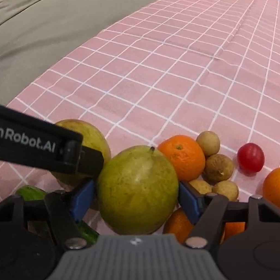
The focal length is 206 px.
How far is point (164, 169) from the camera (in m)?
0.12
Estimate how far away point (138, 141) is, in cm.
22.7
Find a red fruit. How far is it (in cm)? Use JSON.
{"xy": [251, 156], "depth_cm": 18.0}
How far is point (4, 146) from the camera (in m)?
0.07
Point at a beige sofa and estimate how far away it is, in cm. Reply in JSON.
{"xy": [29, 19], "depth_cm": 53.4}
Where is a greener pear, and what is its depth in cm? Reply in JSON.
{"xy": [137, 189], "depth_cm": 11.5}
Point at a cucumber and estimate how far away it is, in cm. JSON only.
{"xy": [30, 193], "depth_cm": 16.4}
